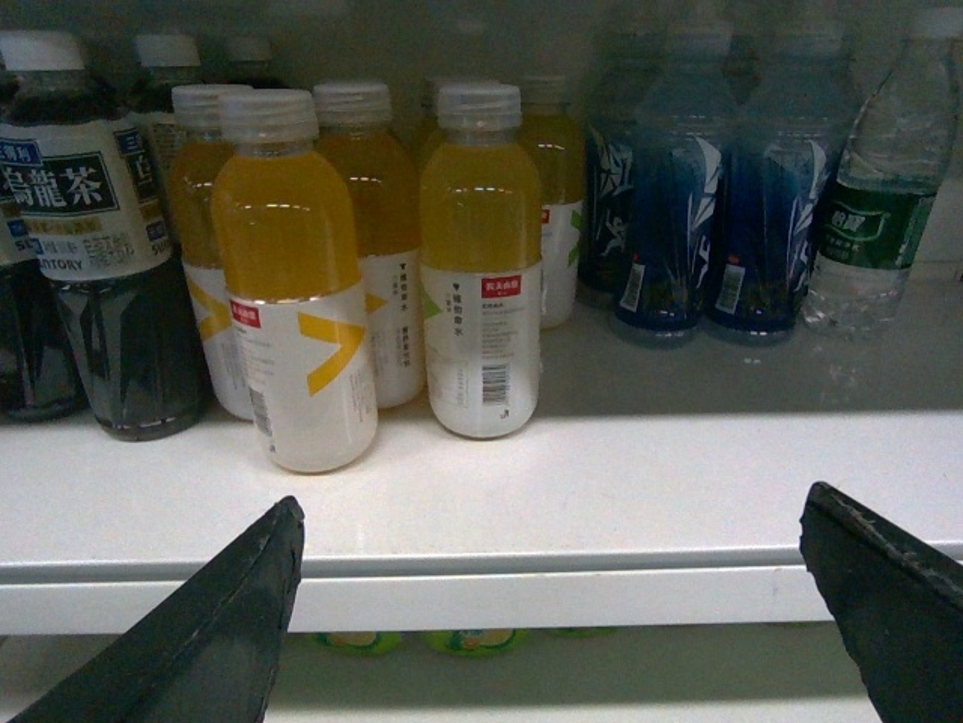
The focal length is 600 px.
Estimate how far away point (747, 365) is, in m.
0.439
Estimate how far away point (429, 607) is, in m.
0.281
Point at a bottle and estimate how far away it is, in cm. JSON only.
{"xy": [479, 179], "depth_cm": 28.9}
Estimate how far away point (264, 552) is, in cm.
8.3
